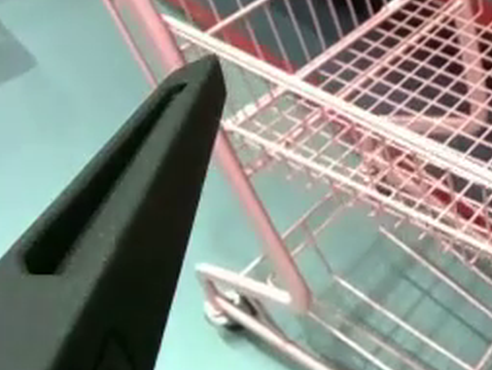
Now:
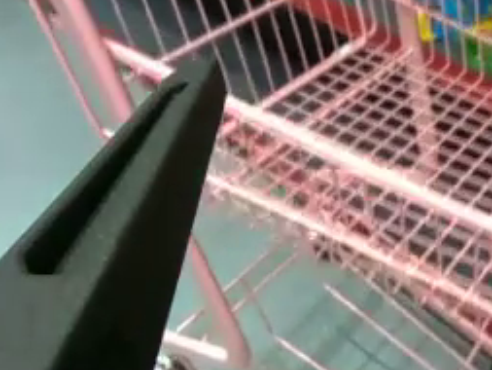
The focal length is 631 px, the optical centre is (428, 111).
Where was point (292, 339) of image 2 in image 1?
[350, 278]
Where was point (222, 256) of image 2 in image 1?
[281, 205]
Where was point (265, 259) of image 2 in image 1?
[322, 201]
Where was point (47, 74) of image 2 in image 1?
[109, 23]
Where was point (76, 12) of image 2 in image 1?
out of view
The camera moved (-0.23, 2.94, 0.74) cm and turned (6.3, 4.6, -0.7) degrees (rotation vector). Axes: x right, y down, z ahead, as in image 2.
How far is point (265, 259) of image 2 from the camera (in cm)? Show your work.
Match in image 1: (322, 201)
Lens distortion: small
With the camera's turn undone = (322, 201) rotated by (-6.3, -4.6, 0.7) degrees = (264, 274)
Shift in y = 274 - 259 = 15 px
Pixels from centre = 274 - 111 = 163 px
Depth = (focal length * move down - pixels from centre * move ahead) / shift = (631 * 2.94 - 163 * 0.74) / 15 = (1855.14 - 120.62) / 15 = 1734.52 / 15 = 115.6 cm
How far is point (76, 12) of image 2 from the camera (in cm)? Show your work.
Match in image 1: out of view, so can't triangulate
Estimated depth ≈ 45.5 cm
